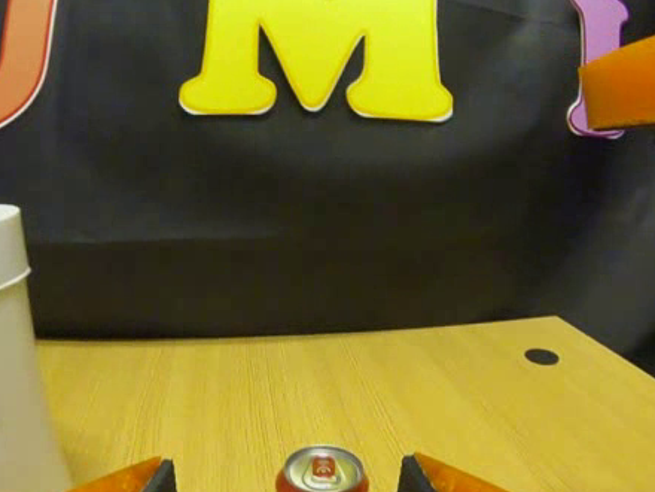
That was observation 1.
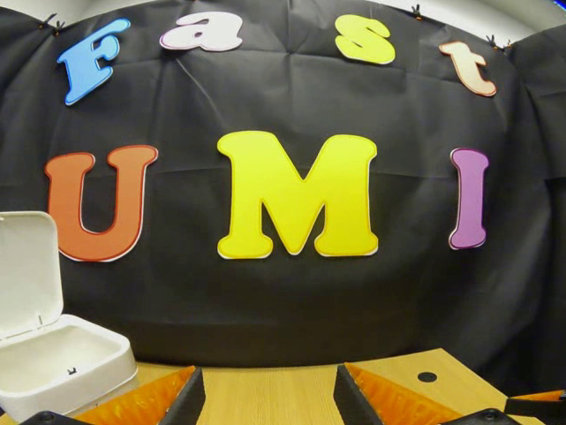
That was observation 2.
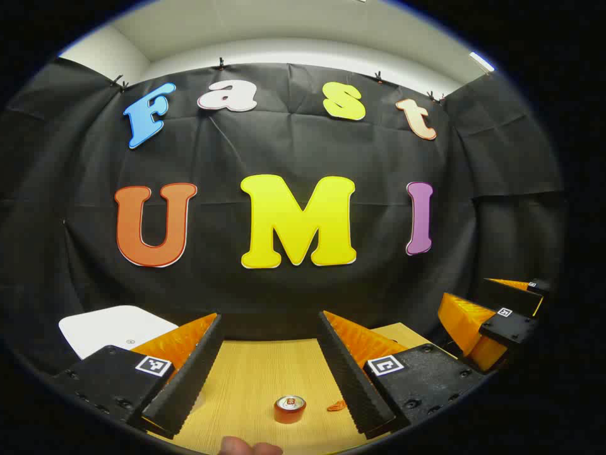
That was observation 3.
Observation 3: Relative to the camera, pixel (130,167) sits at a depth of 0.488 m.
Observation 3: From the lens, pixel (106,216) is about 0.438 m away.
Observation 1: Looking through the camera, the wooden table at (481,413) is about 0.491 m away.
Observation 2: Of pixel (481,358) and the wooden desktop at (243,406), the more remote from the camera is pixel (481,358).
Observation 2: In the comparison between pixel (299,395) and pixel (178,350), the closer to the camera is pixel (299,395).
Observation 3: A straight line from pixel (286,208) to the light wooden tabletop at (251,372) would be 0.551 m long.
